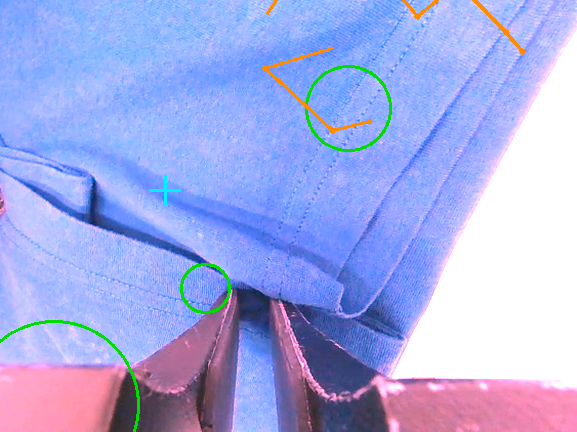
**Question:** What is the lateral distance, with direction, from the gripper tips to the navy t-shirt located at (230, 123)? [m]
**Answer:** Probably 0.007 m left.

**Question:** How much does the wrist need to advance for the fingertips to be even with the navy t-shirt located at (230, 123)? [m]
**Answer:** About 0.033 m.

